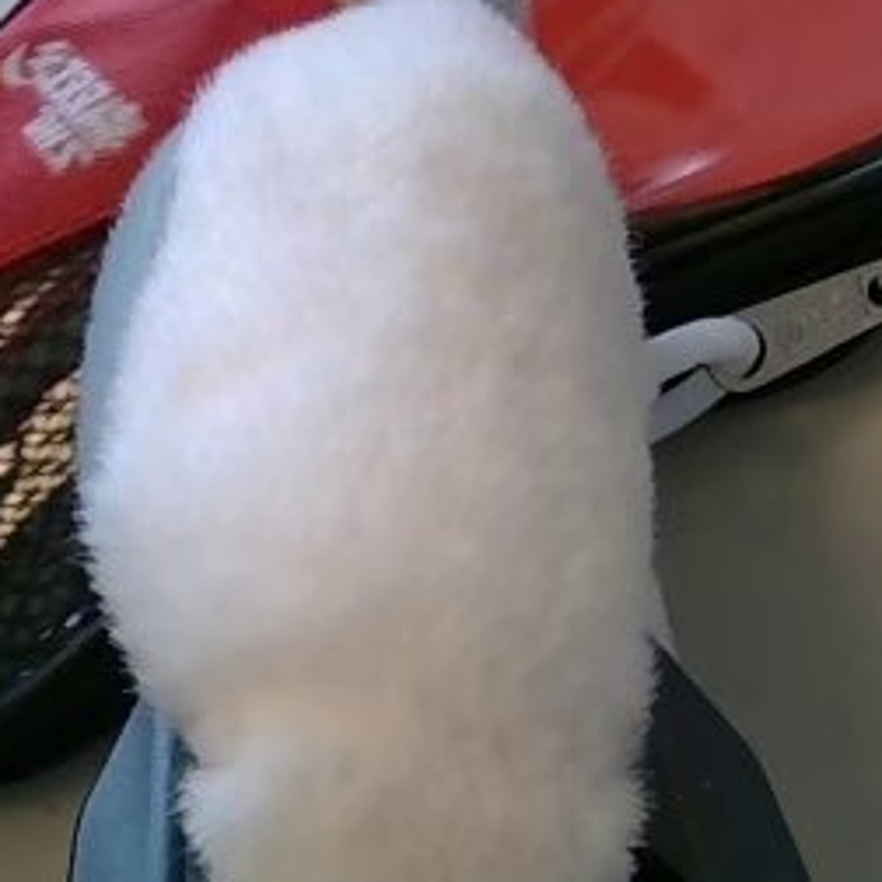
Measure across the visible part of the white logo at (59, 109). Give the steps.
Actual size ≈ 1.4 cm
Edges: (27, 141), (97, 72)
Size in pixels = √((97 − 27)² + (141 − 72)²) = 98 px
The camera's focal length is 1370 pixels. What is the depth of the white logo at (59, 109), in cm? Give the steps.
Distance = focal length × actual size / size in pixels = 1370 × 1.4 / 98 = 19.6 cm
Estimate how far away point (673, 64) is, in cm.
17.1
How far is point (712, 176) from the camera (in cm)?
16.2
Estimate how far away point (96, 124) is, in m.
0.195
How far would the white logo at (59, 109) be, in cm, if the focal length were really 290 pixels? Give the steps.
Distance = focal length × actual size / size in pixels = 290 × 1.4 / 98 = 4.1 cm
